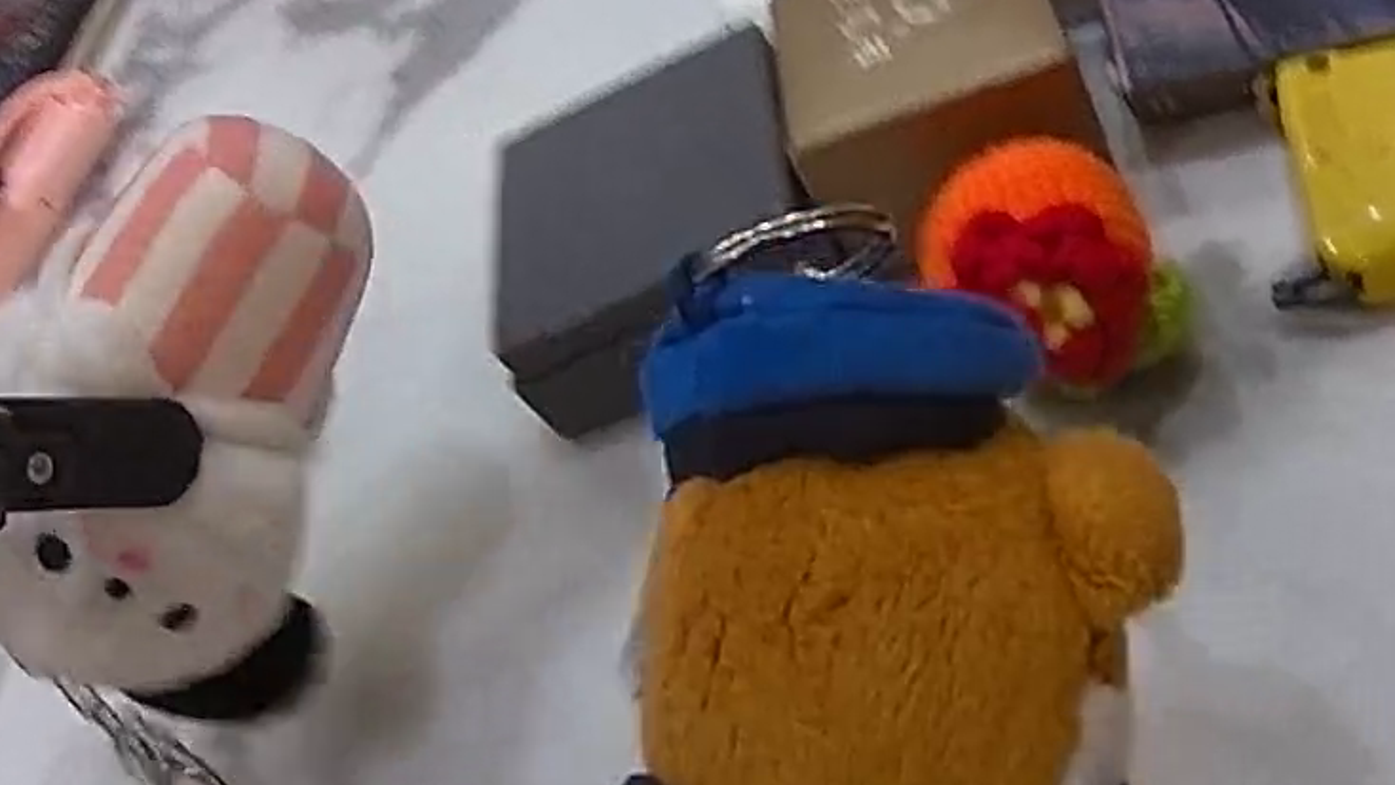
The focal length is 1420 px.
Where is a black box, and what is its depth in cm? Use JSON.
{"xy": [637, 223], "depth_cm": 28.3}
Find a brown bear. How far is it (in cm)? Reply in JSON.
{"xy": [884, 603], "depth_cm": 12.3}
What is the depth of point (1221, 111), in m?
0.28
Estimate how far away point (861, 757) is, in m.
0.12
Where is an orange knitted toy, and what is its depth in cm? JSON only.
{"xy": [1038, 261], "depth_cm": 22.3}
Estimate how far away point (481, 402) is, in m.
0.32
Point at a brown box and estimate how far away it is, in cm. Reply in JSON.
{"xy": [924, 52], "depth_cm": 26.1}
